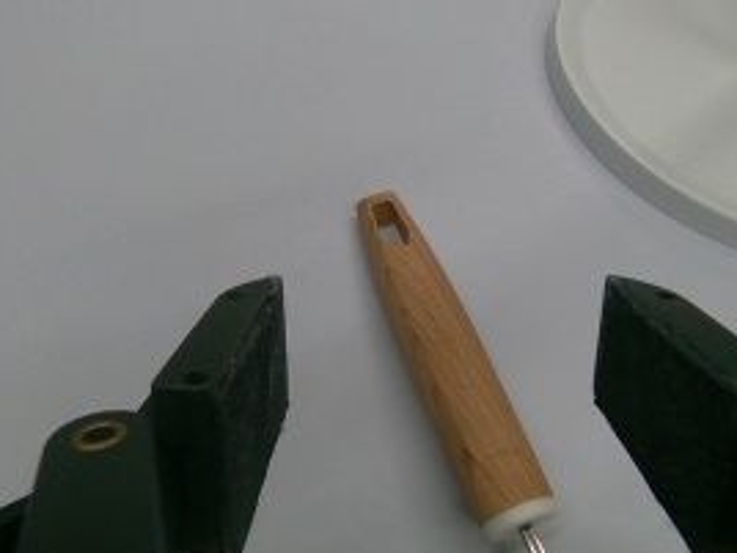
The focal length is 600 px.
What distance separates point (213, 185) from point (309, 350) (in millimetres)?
79

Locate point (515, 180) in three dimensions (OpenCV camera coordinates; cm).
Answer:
(5.9, -3.9, 24.0)

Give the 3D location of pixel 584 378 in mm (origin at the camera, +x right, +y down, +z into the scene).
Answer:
(71, 33, 194)

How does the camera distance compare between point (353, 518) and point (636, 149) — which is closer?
point (353, 518)

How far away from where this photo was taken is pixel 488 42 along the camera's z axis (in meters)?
0.29

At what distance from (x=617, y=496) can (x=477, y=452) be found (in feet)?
0.18

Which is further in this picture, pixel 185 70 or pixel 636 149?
pixel 185 70

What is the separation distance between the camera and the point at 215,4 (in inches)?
11.52

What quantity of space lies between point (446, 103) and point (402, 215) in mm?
83

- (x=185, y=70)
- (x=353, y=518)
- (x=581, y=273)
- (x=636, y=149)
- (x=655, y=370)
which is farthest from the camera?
(x=185, y=70)

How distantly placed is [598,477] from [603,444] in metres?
0.01

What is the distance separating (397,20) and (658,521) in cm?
24.3

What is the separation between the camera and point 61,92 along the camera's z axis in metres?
0.25

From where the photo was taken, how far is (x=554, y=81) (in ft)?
0.89

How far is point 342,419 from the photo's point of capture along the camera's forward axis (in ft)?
0.59

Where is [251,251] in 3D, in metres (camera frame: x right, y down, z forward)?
(-0.041, -0.009, 0.213)

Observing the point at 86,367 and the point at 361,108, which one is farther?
the point at 361,108

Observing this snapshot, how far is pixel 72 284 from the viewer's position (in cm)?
20.1

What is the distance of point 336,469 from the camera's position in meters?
0.17

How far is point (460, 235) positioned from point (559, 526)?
4.13 inches

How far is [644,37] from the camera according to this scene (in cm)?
28.8

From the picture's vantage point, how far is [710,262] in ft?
0.74

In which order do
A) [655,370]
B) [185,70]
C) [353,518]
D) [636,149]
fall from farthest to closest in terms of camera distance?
[185,70] > [636,149] > [353,518] > [655,370]
